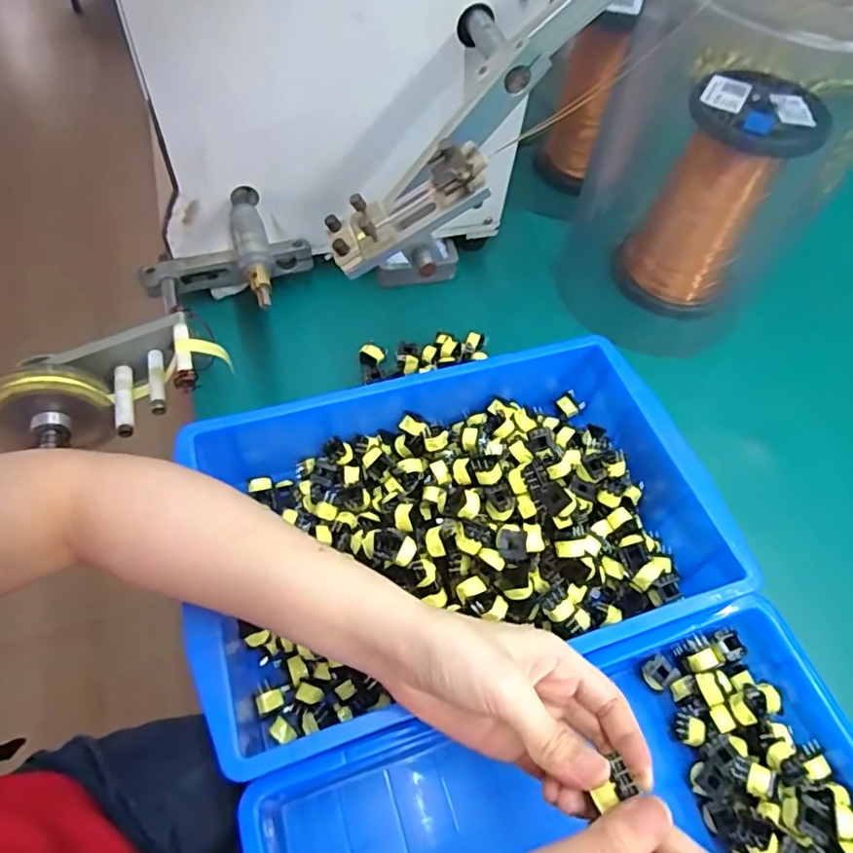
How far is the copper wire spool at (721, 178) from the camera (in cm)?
58.9
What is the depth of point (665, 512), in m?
0.39
